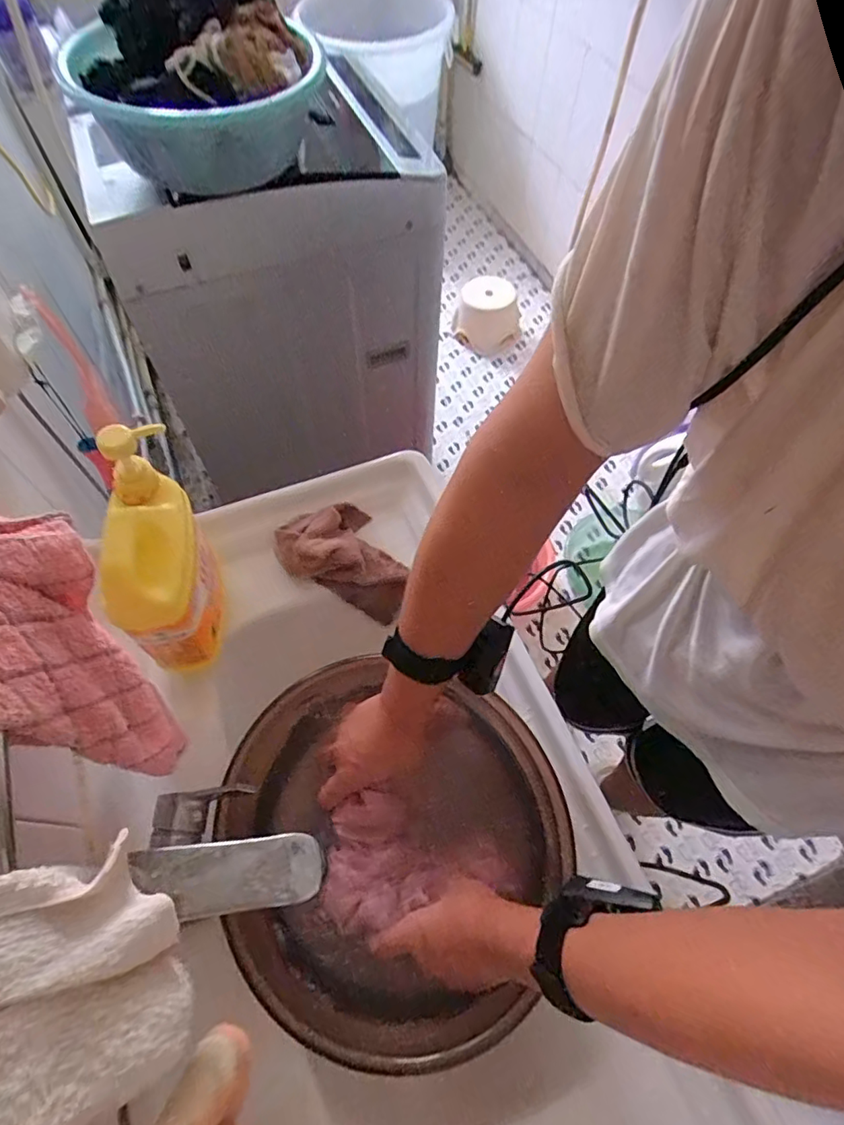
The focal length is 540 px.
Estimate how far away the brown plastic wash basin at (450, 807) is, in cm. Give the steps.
Edge pixels: (377, 656), (377, 1074)
Real span ≈ 40.1 cm
Apparent span = 1074 - 656 = 418 px
Distance from the camera = focal length · real span / apparent span = 540 · 40.1 / 418 = 51.8 cm
